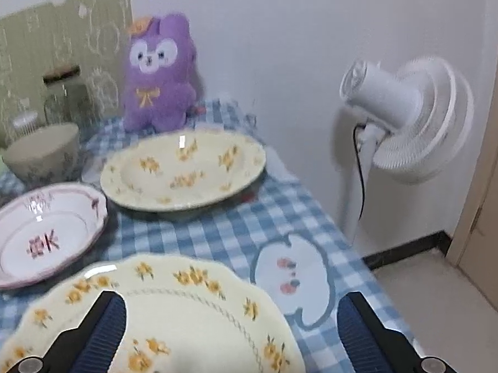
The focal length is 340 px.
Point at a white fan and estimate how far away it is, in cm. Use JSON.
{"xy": [416, 113], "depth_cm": 58.5}
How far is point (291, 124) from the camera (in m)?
0.778
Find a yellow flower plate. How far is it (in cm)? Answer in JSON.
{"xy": [188, 168], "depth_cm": 45.7}
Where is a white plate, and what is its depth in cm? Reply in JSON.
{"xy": [50, 225], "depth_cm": 37.1}
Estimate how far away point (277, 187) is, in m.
0.407
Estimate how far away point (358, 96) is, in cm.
58.4
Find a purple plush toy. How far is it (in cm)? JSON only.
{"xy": [157, 96], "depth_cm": 54.8}
